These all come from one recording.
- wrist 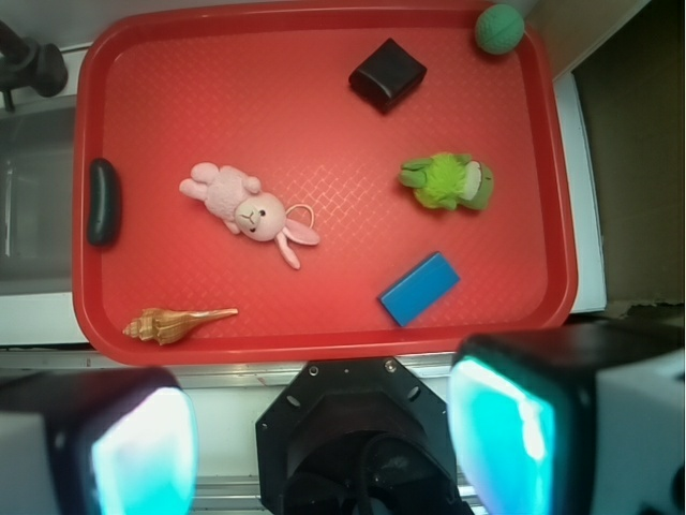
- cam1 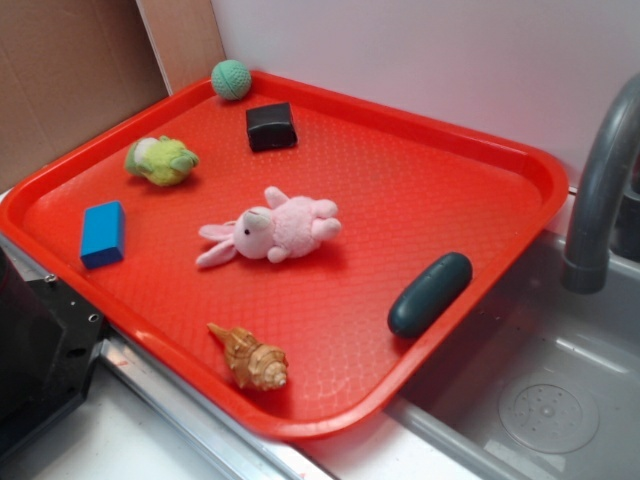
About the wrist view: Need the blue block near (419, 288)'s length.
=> About 6.3 centimeters
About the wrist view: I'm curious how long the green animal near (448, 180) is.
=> About 7.1 centimeters
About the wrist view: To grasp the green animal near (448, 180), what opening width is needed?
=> About 4.4 centimeters
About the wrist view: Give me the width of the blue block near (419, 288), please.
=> About 3.1 centimeters
